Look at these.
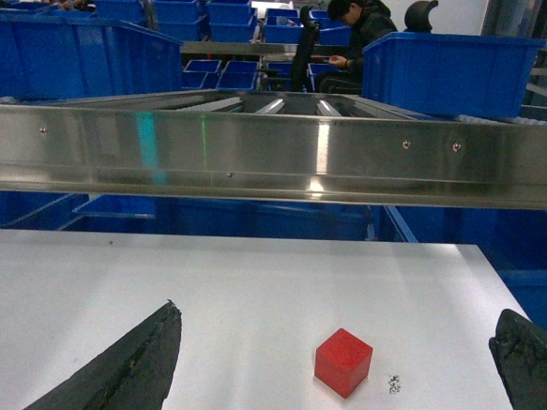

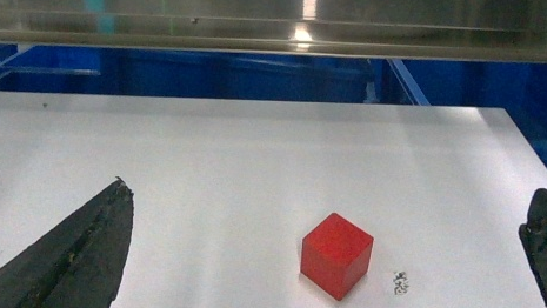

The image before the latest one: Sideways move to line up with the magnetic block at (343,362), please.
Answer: Right: 22 mm
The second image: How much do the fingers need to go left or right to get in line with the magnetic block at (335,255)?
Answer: Right: 22 mm
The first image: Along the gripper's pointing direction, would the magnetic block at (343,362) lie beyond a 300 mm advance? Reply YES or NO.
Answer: NO
